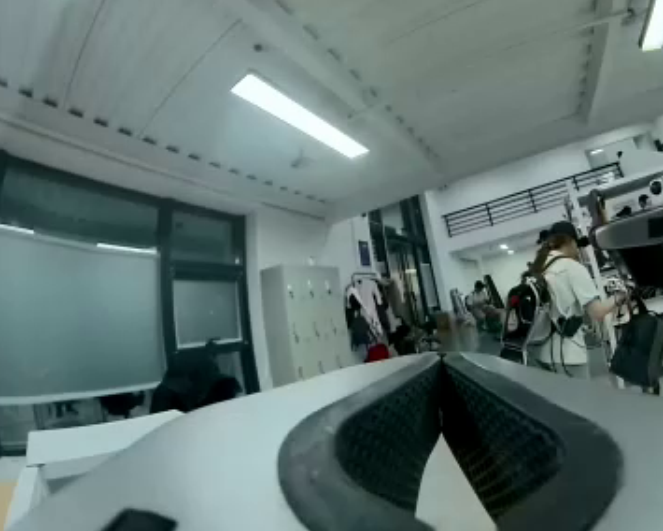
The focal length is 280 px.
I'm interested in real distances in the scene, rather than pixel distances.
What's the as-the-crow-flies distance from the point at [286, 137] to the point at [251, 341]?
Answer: approx 2.33m
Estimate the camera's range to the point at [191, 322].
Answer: I'd estimate 3.16m.
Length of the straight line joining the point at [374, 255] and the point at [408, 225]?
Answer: Somewhere around 0.88m.
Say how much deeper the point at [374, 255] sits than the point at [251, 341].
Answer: Something like 1.64m.
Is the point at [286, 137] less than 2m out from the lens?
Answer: nope
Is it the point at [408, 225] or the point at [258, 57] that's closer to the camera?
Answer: Closer: the point at [258, 57]
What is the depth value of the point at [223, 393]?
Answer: The point at [223, 393] sits about 1.76m away.
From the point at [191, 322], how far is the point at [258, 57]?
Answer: It's about 2.62m.
